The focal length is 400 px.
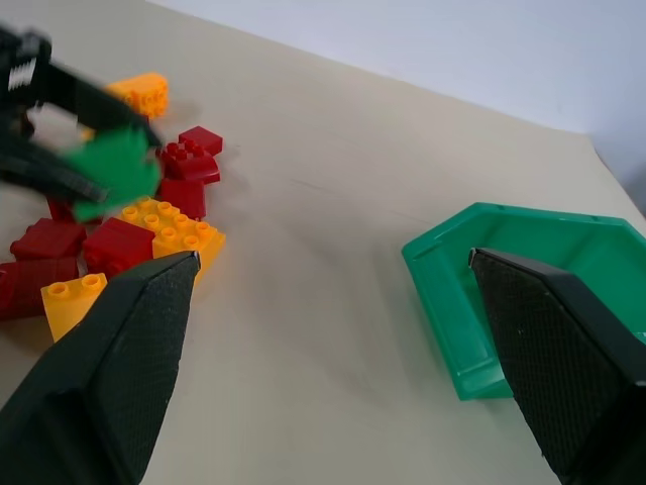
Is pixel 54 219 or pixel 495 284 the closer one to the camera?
pixel 495 284

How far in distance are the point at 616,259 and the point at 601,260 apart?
0.012 metres

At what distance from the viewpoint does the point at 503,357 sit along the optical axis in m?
0.086

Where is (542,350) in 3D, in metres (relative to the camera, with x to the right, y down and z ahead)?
(0.041, 0.020, 0.071)

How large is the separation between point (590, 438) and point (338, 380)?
7.49 inches

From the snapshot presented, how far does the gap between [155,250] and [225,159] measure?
0.513 feet

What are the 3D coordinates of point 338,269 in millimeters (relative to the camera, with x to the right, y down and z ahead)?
(17, 22, 310)

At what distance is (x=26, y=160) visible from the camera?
0.158 meters

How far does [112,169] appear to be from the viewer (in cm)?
18.7

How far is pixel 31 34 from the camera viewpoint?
0.204 m

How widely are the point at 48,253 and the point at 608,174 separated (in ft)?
2.246

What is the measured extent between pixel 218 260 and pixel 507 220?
213 millimetres

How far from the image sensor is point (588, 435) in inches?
2.41

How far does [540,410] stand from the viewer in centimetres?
7.2

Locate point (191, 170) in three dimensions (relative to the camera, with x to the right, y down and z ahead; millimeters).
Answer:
(-103, -58, 327)

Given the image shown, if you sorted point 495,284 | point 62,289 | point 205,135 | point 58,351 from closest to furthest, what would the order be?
point 58,351, point 495,284, point 62,289, point 205,135

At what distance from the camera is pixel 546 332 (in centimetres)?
7.0

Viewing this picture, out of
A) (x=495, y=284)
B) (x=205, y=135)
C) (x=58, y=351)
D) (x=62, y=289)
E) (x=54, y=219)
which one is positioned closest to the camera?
(x=58, y=351)

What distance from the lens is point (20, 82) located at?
0.683 feet

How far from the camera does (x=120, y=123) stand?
0.233 metres

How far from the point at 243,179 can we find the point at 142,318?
0.310 metres

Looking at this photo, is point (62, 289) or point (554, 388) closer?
point (554, 388)

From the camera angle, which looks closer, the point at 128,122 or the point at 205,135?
the point at 128,122
